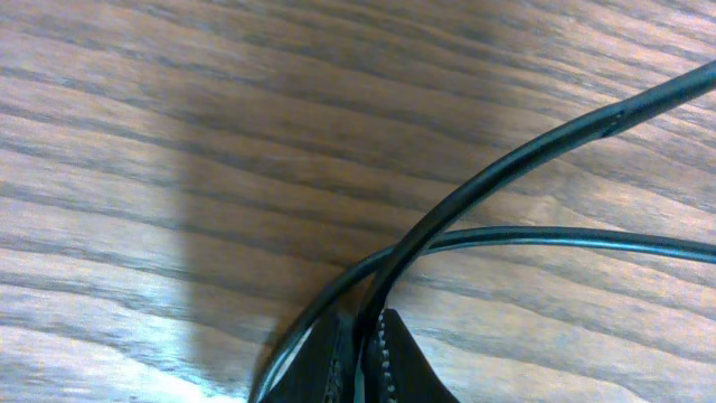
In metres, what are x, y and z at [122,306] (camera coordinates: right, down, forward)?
(-0.062, 0.027, 0.094)

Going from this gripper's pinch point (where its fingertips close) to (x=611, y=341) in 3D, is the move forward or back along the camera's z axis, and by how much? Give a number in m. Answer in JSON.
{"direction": "forward", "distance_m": 0.019}

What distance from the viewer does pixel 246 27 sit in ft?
0.288

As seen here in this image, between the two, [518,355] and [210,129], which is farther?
[518,355]

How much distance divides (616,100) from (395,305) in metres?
0.085

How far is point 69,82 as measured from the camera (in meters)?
0.085

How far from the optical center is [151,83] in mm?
87

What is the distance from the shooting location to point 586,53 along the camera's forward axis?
0.099 metres

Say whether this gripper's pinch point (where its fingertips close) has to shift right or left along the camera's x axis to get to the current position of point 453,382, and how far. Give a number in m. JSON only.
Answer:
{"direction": "right", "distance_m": 0.029}

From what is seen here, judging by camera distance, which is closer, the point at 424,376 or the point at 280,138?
the point at 424,376

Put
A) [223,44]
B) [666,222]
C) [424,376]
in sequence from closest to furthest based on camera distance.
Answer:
[424,376] → [223,44] → [666,222]

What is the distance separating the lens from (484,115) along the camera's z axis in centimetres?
9.8

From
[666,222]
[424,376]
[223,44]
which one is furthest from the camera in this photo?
[666,222]

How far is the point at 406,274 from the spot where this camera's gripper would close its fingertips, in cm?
2.0

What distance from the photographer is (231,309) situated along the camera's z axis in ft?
0.320

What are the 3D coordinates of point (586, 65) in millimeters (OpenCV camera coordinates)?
(62, -38, 99)

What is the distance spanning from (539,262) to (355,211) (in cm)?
5.7

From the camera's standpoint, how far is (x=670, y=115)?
0.342 feet

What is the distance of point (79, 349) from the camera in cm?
9.5

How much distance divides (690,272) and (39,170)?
7.33 inches

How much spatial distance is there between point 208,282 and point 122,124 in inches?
1.76

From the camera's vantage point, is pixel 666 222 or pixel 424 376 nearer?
pixel 424 376

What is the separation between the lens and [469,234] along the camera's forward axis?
102 mm

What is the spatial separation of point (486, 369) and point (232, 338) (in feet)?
0.247

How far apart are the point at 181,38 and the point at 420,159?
6.6 cm

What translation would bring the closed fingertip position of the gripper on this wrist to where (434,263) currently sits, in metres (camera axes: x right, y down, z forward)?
(0.022, -0.016, 0.007)

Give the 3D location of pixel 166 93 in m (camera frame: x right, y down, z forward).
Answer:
(-0.047, -0.026, 0.088)
